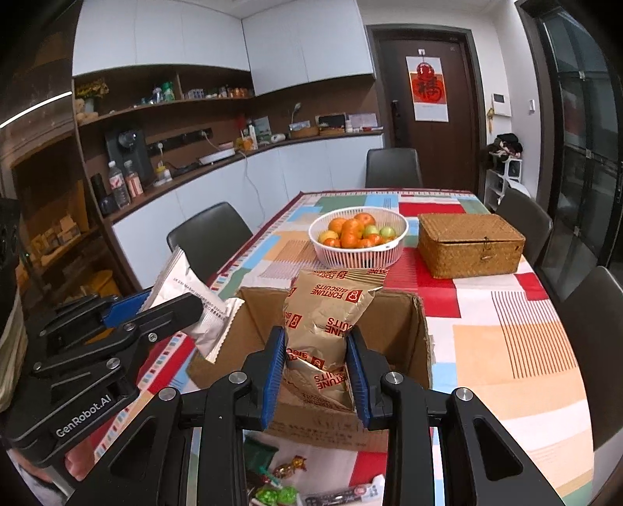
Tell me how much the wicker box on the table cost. The photo doesn't show what the wicker box cost, so I can't tell.
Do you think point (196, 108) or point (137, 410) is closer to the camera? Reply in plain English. Pretty sure it's point (137, 410).
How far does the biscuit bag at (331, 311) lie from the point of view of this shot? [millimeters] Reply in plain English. The biscuit bag at (331, 311) sits about 104mm away.
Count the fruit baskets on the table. One fruit basket
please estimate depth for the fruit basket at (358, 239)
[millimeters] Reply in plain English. 544mm, roughly.
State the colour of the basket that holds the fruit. The basket that holds the fruit is white.
